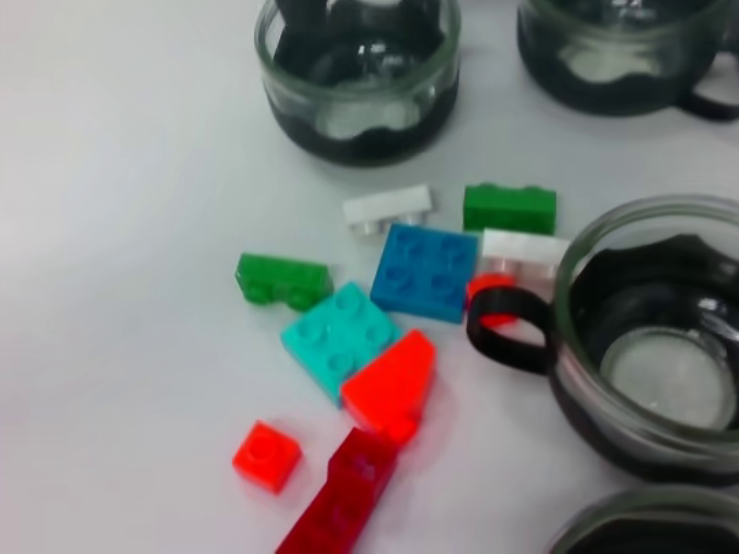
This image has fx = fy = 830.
Q1. Were the wrist camera rolled upside down about its lens axis, would the green block near <268, 279> show up to the left or right of the blue block near <427, 266>?
A1. Right

Q2. If the image were mirrored left-to-right, which side would the green block near <268, 279> be on relative to the blue block near <427, 266>, left or right?
A2. Right

